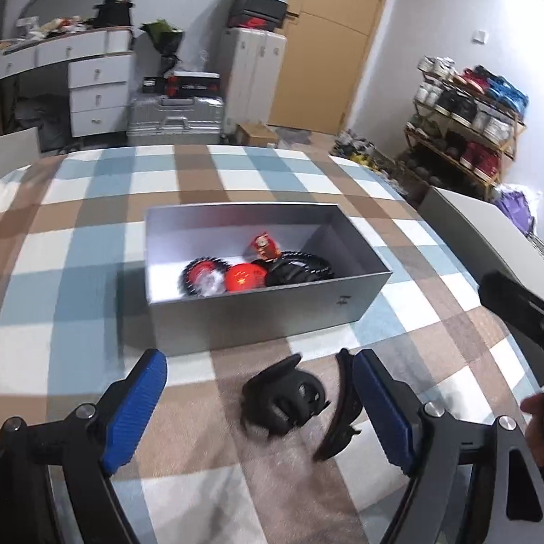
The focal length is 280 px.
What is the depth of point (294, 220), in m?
0.26
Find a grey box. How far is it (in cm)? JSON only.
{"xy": [181, 233], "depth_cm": 23.2}
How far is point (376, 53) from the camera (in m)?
1.64
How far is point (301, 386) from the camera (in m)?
0.17
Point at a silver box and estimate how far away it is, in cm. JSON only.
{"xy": [158, 118], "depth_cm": 111.9}
